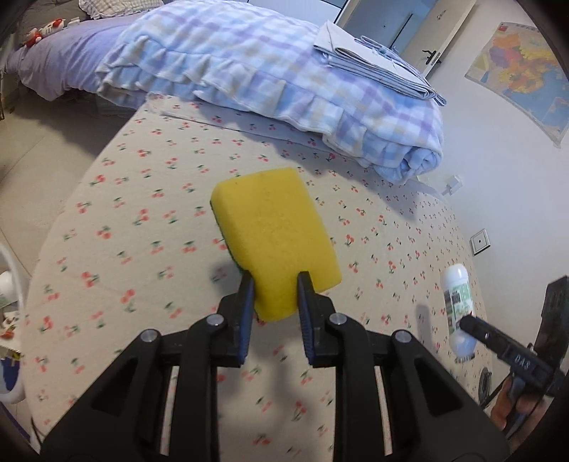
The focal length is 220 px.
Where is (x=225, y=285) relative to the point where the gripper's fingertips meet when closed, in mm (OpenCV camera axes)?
(-42, 17, 46)

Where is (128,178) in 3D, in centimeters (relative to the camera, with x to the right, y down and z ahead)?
(-15.7, -4.8, 19.1)

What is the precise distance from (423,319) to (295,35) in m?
0.47

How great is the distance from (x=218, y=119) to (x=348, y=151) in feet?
0.66

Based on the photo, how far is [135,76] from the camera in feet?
0.87

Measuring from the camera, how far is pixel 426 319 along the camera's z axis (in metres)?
0.24

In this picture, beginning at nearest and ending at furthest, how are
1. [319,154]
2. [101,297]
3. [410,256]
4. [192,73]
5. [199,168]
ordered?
[101,297] < [199,168] < [192,73] < [410,256] < [319,154]

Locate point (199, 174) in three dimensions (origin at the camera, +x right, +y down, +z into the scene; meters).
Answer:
(-0.085, -0.055, 0.229)

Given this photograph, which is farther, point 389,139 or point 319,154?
point 319,154

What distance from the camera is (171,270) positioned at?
164 millimetres

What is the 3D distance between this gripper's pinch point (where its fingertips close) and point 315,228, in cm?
4.1

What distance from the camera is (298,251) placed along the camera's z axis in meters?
0.12

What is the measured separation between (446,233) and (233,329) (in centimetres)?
52.9

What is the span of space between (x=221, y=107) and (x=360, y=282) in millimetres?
314

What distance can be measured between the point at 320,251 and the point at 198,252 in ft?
0.36

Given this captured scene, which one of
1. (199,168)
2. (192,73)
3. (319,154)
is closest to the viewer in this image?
(199,168)

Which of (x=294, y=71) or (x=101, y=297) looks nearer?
(x=101, y=297)

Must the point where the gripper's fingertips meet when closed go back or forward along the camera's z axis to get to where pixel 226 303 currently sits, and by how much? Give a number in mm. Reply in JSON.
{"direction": "back", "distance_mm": 41}

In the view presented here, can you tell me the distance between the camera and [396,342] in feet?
0.20

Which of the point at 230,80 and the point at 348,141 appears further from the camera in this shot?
the point at 348,141

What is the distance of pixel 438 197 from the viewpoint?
0.48m

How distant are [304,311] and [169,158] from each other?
22.4 centimetres

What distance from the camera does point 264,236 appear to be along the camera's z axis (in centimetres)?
11.9

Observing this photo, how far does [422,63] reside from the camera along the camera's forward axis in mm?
1262

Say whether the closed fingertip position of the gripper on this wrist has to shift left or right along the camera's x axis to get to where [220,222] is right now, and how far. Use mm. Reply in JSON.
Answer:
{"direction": "left", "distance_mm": 31}

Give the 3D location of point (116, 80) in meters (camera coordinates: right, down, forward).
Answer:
(-0.301, -0.270, 0.262)

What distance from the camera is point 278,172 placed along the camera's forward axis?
14.0 centimetres
